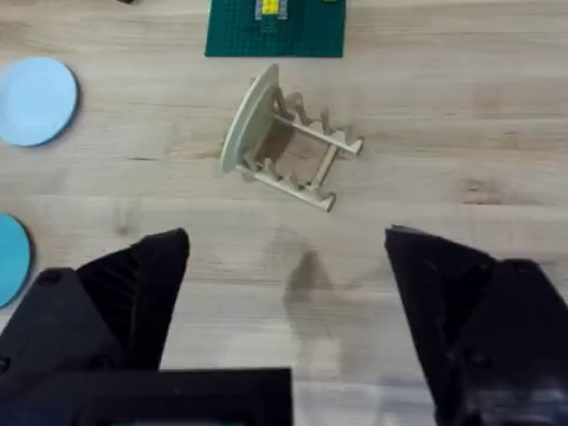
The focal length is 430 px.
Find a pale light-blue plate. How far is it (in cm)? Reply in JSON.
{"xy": [33, 96], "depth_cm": 52.5}
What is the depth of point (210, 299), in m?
0.453
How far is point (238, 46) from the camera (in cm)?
50.2
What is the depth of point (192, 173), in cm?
48.2
